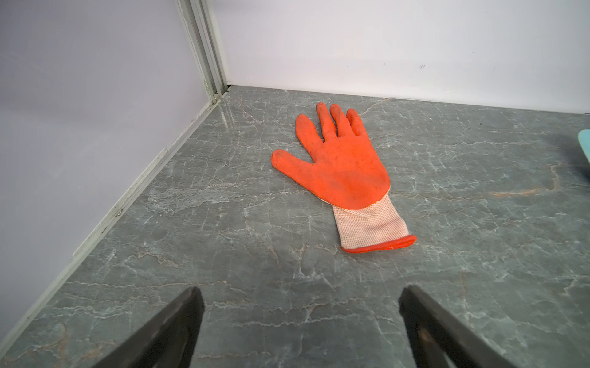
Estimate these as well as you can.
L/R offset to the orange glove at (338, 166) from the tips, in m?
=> Right: 0.051 m.
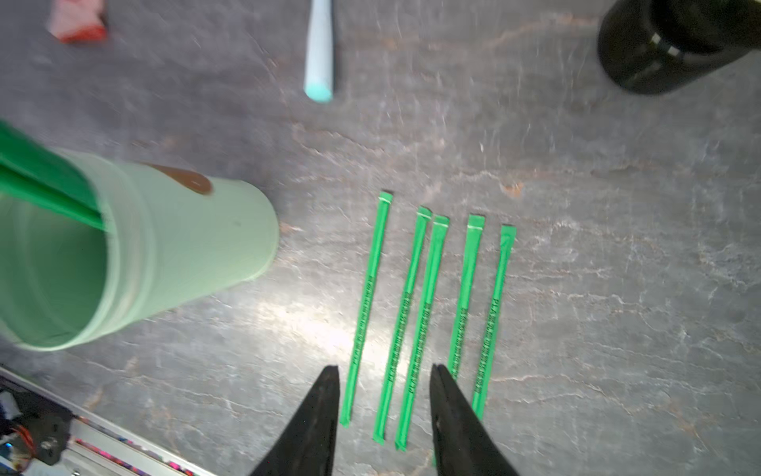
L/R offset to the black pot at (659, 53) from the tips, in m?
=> Right: 0.203 m.
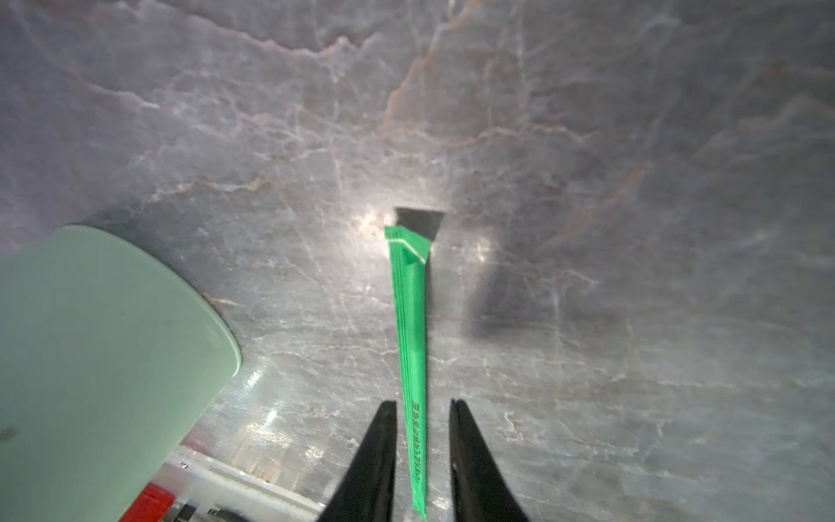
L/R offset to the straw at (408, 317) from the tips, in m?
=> Left: 0.004 m.
